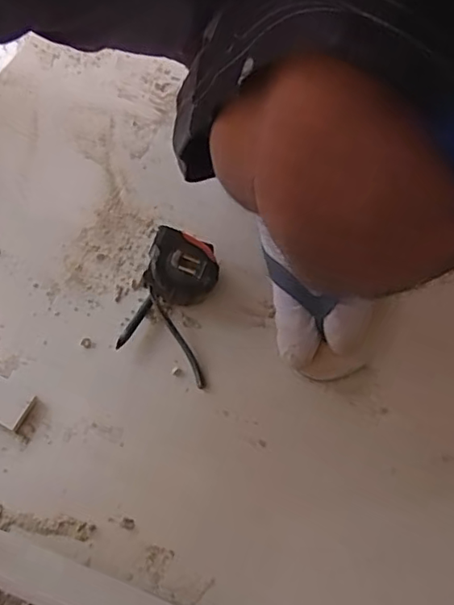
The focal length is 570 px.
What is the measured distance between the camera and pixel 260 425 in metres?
0.526

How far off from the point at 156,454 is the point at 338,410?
0.553ft

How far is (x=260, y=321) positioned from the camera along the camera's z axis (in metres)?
0.574

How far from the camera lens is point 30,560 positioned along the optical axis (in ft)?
1.541

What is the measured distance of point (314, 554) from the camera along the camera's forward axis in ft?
1.580

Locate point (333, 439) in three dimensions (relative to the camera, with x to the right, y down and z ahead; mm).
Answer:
(92, 121, 523)

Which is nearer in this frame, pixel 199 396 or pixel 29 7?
pixel 29 7

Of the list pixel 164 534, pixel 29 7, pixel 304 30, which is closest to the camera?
pixel 304 30

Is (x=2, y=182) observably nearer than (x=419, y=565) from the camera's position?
No

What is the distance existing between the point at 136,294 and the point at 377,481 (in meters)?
0.282

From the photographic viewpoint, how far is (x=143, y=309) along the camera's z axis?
1.841 ft

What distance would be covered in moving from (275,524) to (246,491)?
0.035m

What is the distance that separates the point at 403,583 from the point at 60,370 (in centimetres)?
34.6

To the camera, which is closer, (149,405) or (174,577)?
(174,577)

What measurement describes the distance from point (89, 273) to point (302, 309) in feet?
0.733

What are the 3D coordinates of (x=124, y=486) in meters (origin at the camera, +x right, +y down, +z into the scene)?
(-0.090, 0.158, 0.494)

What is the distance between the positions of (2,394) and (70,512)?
12.9cm

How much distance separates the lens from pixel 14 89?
721 mm

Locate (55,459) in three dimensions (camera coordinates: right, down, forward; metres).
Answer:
(-0.154, 0.139, 0.503)

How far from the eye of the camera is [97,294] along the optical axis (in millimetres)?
581

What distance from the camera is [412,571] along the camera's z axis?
0.488 meters

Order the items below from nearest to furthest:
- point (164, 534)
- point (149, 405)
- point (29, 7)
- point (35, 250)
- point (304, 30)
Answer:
point (304, 30) < point (29, 7) < point (164, 534) < point (149, 405) < point (35, 250)

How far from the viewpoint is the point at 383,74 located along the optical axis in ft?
0.530
